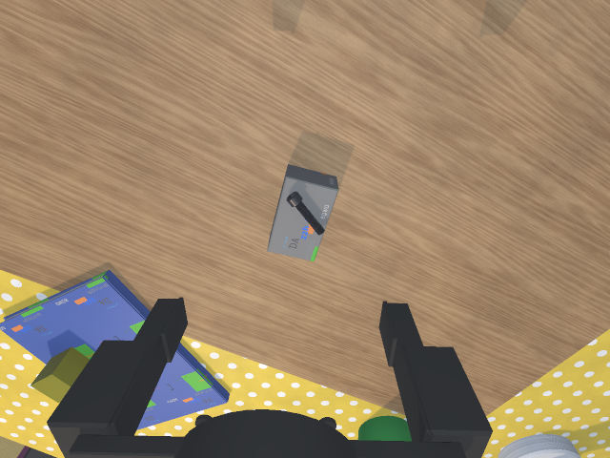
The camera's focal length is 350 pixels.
the camera and the bolt at <305, 212> more than 0.53 metres apart? Answer: no
the camera and the surface at <336, 28> more than 0.12 metres apart? Answer: yes
the camera and the surface at <58, 282> more than 0.49 metres apart? Answer: no
the camera and the surface at <129, 246> more than 0.2 metres apart? Answer: yes
the camera and the book at <114, 320> more than 0.7 metres apart? Answer: no
the camera and the cube at <60, 374> more than 0.2 metres apart? Answer: yes
What distance is the surface at <569, 215> from the camera at? (Unit: metres) Answer: approximately 0.266 metres
Roughly how far is the cube at <60, 374> from the surface at <297, 243> in the actual scene? (Unit: metres) Answer: approximately 0.253 metres
